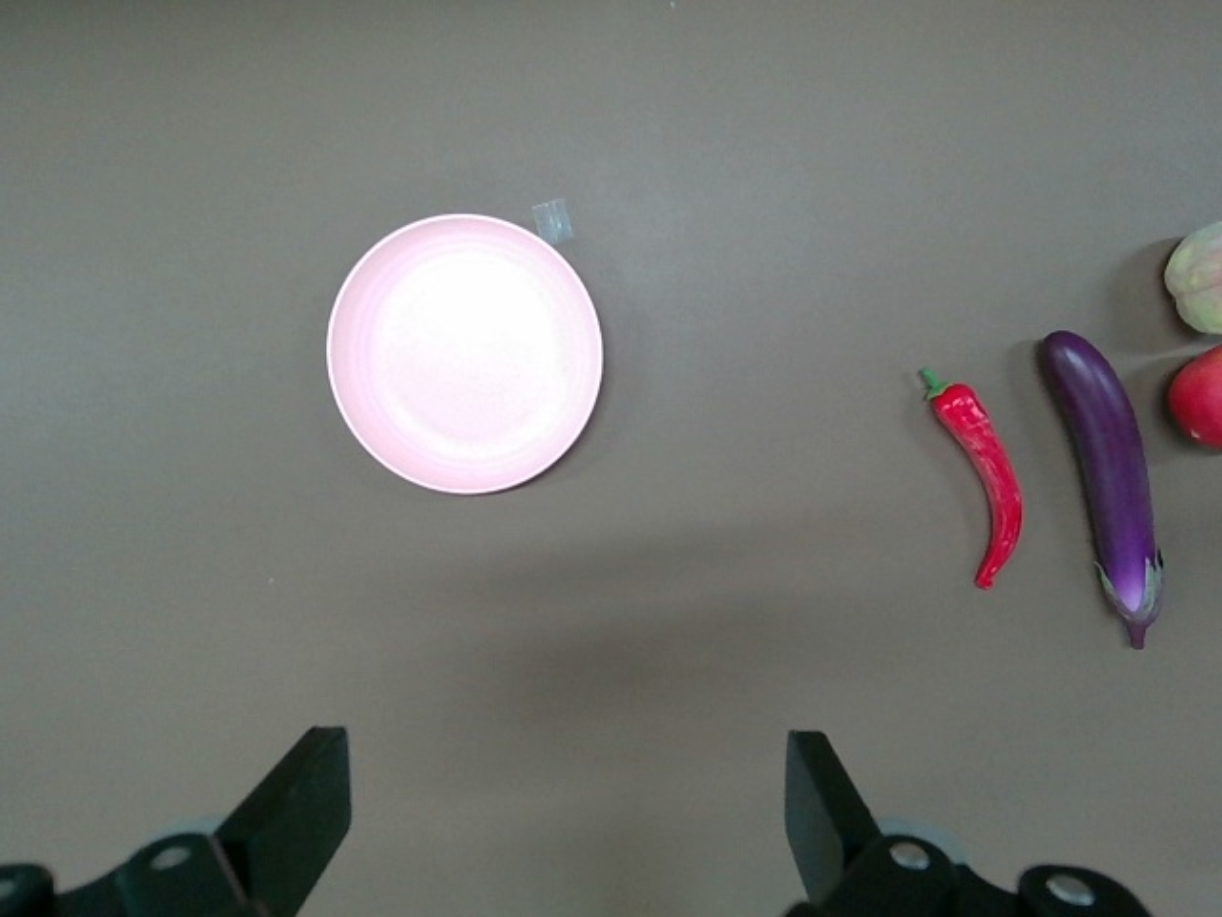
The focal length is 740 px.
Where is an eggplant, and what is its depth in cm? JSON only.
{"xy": [1089, 392], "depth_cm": 51.9}
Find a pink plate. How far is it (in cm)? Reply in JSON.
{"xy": [464, 342], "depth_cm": 54.5}
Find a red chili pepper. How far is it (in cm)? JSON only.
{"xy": [961, 411], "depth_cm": 53.3}
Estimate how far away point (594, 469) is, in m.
0.561
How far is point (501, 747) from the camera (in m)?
0.587
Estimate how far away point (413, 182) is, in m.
0.540
